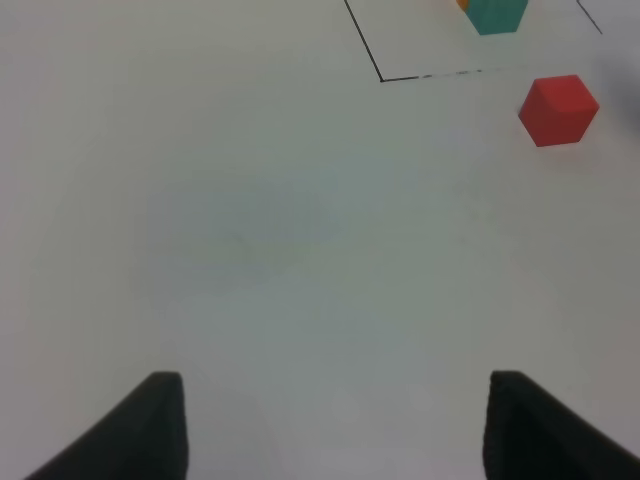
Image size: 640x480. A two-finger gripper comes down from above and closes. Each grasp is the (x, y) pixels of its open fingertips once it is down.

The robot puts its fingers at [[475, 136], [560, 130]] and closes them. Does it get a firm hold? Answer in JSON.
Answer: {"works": false, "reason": "finger_hits_object"}

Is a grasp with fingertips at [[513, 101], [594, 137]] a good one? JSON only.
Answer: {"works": true}

